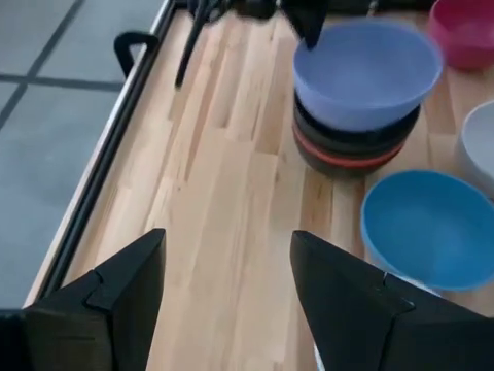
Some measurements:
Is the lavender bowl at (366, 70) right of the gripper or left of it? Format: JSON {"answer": "right"}
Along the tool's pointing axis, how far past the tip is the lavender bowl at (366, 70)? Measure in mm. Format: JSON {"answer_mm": 325}
